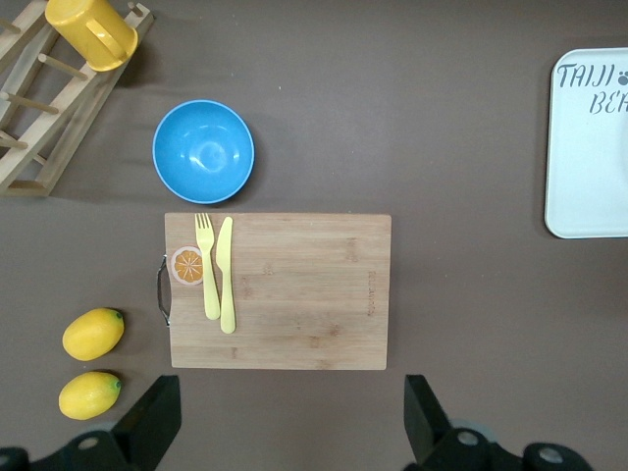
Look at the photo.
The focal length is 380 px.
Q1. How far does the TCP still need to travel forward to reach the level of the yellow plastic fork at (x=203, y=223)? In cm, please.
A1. About 38.7cm

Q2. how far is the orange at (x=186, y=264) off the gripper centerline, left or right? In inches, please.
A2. 7.1in left

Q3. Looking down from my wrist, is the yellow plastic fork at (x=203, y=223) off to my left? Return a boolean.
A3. True

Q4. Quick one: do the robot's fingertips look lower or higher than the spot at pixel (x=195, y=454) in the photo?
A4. Higher

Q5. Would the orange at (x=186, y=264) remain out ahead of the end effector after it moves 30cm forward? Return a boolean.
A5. True

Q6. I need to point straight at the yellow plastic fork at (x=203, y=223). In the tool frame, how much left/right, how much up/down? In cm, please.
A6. 15.3cm left / 5.2cm up

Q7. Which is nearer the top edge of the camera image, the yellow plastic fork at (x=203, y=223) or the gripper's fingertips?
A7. The yellow plastic fork at (x=203, y=223)

